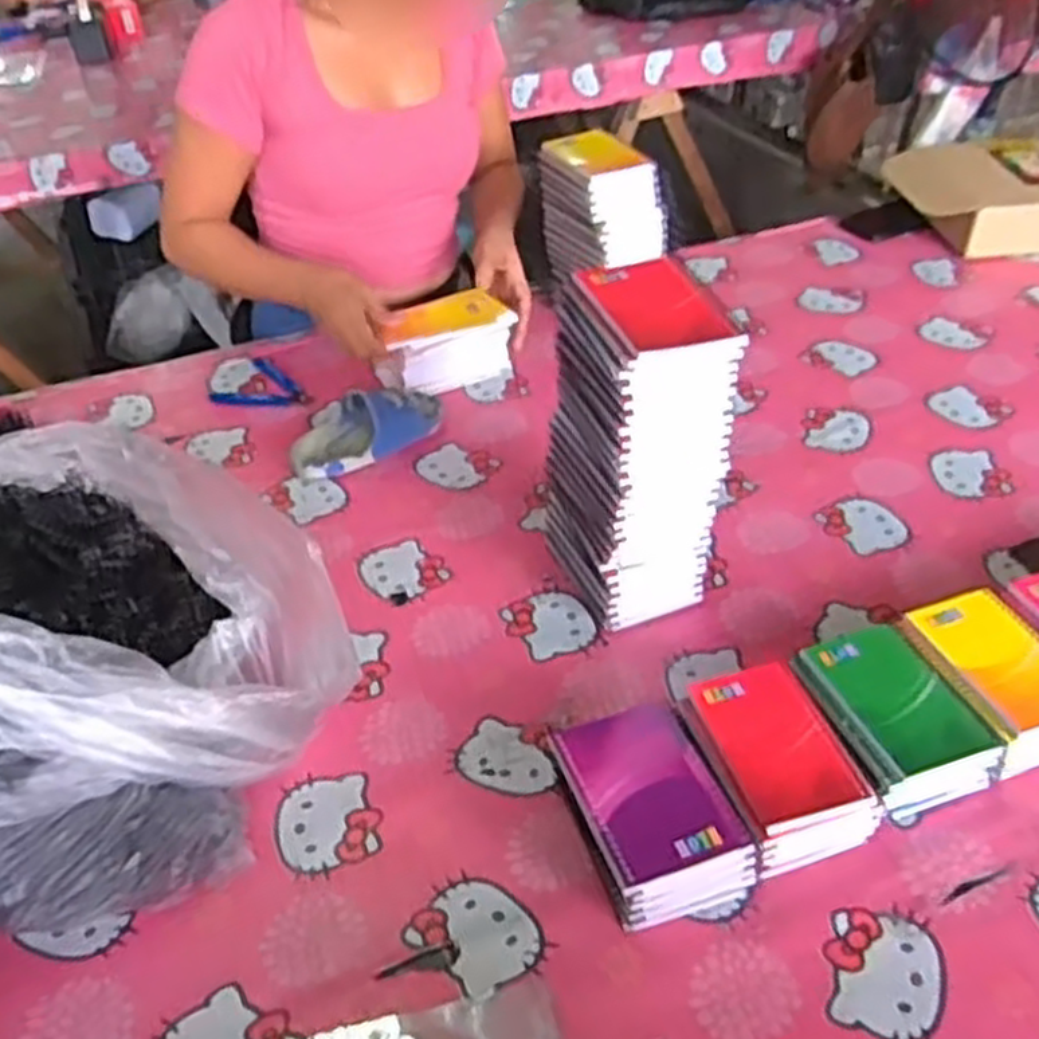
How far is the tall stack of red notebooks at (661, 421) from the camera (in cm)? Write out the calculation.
Opposite edges: (656, 259), (632, 627)
True size ≈ 29.9 cm
Size in the image = √((656 − 632)² + (627 − 259)²) = 369 px
Focal length ≈ 1030 px
Depth = focal length × true size ÷ size in the image = 1030 × 29.9 ÷ 369 = 83.5 cm
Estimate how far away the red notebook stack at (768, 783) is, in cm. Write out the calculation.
Opposite edges: (737, 671), (829, 858)
True size ≈ 15.1 cm
Size in the image = √((829 − 737)² + (858 − 671)²) = 208 px
Depth = focal length × true size ÷ size in the image = 1030 × 15.1 ÷ 208 = 74.8 cm
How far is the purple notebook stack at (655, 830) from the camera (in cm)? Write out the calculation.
Opposite edges: (618, 712), (700, 912)
True size ≈ 15.0 cm
Size in the image = √((700 − 618)² + (912 − 712)²) = 216 px
Depth = focal length × true size ÷ size in the image = 1030 × 15.0 ÷ 216 = 71.5 cm
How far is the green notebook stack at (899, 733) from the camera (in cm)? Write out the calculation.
Opposite edges: (851, 632), (957, 798)
True size ≈ 14.9 cm
Size in the image = √((957 − 851)² + (798 − 632)²) = 197 px
Depth = focal length × true size ÷ size in the image = 1030 × 14.9 ÷ 197 = 77.9 cm
